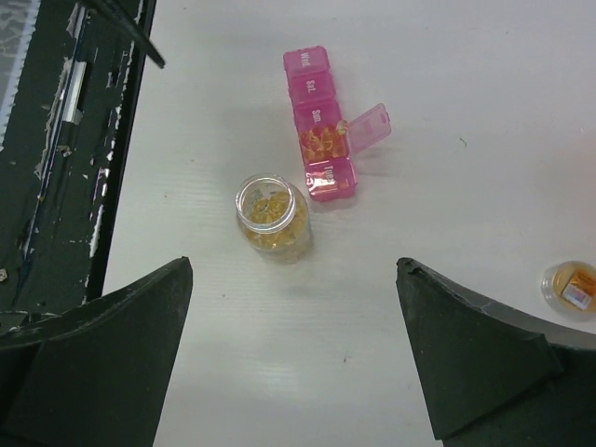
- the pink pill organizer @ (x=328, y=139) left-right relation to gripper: Right.
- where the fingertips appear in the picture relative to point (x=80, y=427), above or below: Above.
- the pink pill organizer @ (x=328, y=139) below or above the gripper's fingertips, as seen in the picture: Above.
